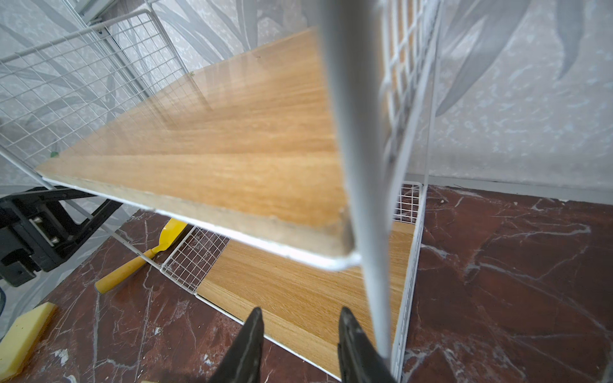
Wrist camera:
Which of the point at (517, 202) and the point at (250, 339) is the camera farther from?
The point at (517, 202)
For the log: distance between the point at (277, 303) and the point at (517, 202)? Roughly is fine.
34 cm
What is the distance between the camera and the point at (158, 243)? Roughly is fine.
48 cm
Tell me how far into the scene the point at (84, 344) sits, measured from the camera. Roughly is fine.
36 cm
